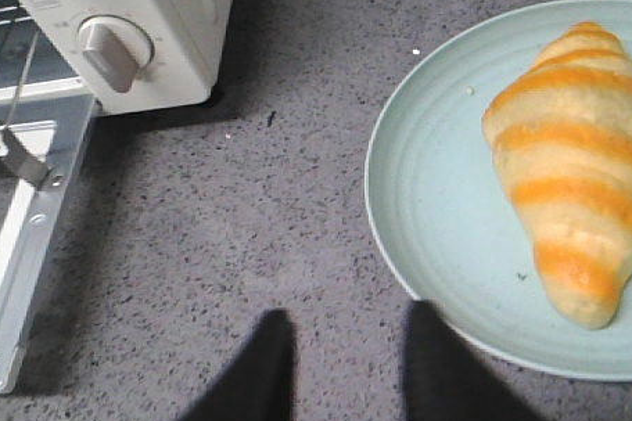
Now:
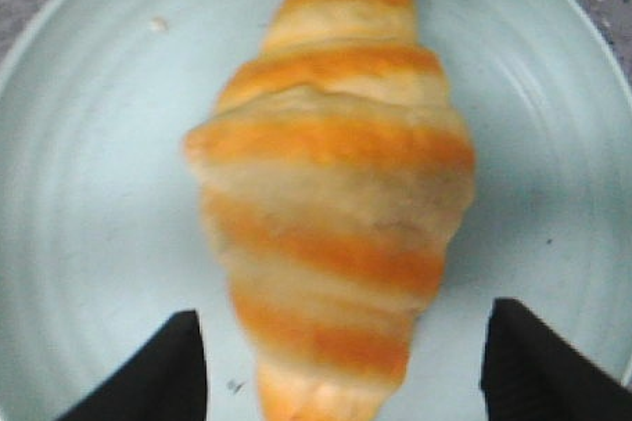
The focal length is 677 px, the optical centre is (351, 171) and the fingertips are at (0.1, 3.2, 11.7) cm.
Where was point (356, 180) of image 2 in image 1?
[580, 94]
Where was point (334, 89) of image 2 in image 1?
[565, 64]
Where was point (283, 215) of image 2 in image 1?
[537, 120]
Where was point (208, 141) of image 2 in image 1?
[493, 104]
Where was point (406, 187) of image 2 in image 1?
[616, 99]
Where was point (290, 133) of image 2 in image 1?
[538, 78]
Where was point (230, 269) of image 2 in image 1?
[510, 172]
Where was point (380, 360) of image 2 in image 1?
[614, 206]
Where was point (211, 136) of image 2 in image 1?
[495, 100]
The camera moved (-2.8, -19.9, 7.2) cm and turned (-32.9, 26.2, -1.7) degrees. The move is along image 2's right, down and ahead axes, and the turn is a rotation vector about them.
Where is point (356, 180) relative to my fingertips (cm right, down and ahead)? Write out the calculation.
In image 1: (580, 94)
Lens distortion: small
Corrected for the turn = (580, 94) rotated by (32.9, -26.2, 1.7) degrees = (279, -369)
Disparity in y = -369 − 180 = -549 px
Pixels from centre = -369 − 171 = -540 px
Depth = (focal length × move down − pixels from centre × move ahead) ÷ disparity = (677 × (-19.9) − (-540) × 7.2) ÷ (-549) = (-13472.3 − (-3888)) ÷ (-549) = -9584.3 ÷ (-549) = 17.5 cm
Right of the camera = (x − centre x) × depth ÷ focal length = (356 − 351) × 17.5 ÷ 677 = 0.1 cm
Down from the camera = (y − centre y) × depth ÷ focal length = (180 − 171) × 17.5 ÷ 677 = 0.2 cm
Offset = (right, down, depth) − fingertips = (0.1, 0.2, 17.5) − (0.1, 3.2, 11.7) = (0.0, -3.0, 5.8) cm
Is that point where the fingertips would close? no
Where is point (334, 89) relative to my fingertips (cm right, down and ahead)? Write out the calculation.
In image 1: (565, 64)
Lens distortion: small
Corrected for the turn = (565, 64) rotated by (32.9, -26.2, 1.7) degrees = (265, -420)
Disparity in y = -420 − 89 = -509 px
Pixels from centre = -420 − 171 = -591 px
Depth = (focal length × move down − pixels from centre × move ahead) ÷ disparity = (677 × (-19.9) − (-591) × 7.2) ÷ (-509) = (-13472.3 − (-4255.2)) ÷ (-509) = -9217.1 ÷ (-509) = 18.1 cm
Right of the camera = (x − centre x) × depth ÷ focal length = (334 − 351) × 18.1 ÷ 677 = -0.5 cm
Down from the camera = (y − centre y) × depth ÷ focal length = (89 − 171) × 18.1 ÷ 677 = -2.2 cm
Offset = (right, down, depth) − fingertips = (-0.5, -2.2, 18.1) − (0.1, 3.2, 11.7) = (-0.6, -5.4, 6.4) cm
Is that point where the fingertips would close? no
